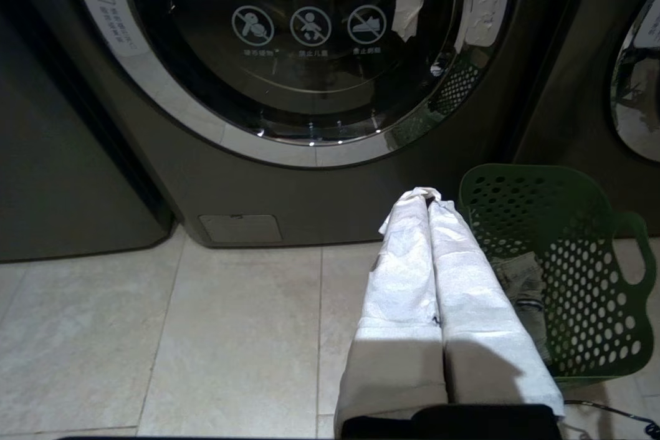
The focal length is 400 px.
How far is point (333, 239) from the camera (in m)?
0.948
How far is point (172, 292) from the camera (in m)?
0.886
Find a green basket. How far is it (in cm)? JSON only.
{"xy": [534, 207], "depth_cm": 82.6}
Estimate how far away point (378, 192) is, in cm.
82.4
